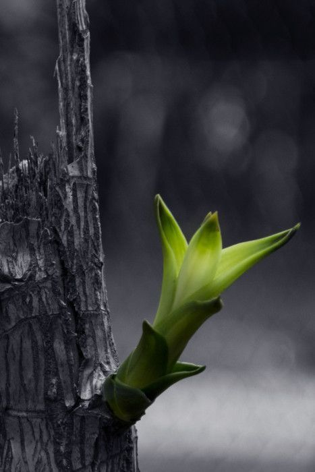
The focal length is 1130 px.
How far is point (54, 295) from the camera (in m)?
0.351
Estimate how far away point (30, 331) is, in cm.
35.1
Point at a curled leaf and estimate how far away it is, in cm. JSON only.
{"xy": [185, 325], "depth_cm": 32.2}
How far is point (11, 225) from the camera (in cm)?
35.2
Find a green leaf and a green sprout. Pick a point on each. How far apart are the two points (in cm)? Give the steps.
Green leaf: pixel (169, 254), depth ~ 33.0 cm
Green sprout: pixel (181, 308), depth ~ 32.1 cm
Difference across the image ~ 1.5 cm
Depth difference = 33.0 - 32.1 = 0.9 cm
Straight-line distance = sqrt(difference across the image**2 + depth difference**2) = sqrt(1.5**2 + 0.9**2) = 1.7 cm
